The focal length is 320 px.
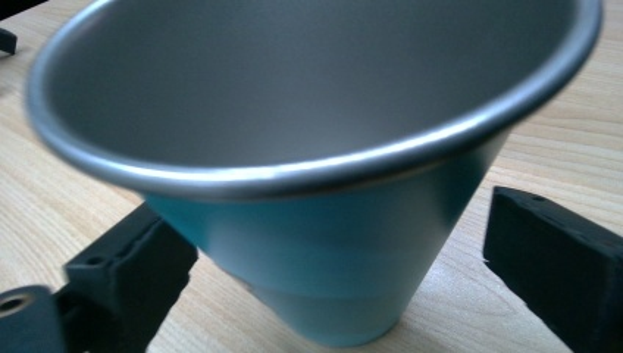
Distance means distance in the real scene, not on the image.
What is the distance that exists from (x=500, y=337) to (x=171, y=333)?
0.434ft

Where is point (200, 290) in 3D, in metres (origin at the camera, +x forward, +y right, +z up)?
(0.147, -0.051, -0.053)

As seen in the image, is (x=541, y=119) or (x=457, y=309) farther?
(x=541, y=119)

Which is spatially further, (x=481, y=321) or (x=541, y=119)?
(x=541, y=119)

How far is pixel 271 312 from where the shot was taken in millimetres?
137

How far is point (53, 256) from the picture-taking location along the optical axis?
170 millimetres

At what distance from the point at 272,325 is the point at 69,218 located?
142 mm

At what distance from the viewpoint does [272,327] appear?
13.3cm

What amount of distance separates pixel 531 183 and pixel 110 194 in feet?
0.78

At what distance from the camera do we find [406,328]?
0.13 meters

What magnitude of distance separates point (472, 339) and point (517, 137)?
0.12 m

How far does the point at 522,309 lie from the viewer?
4.93 inches

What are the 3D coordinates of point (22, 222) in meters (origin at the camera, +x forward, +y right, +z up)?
(0.188, -0.171, -0.028)

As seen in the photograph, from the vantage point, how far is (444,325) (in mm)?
125

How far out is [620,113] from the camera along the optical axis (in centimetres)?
18.4

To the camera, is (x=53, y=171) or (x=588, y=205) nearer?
(x=588, y=205)

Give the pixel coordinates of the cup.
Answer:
[323,243]

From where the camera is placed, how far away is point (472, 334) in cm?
12.2
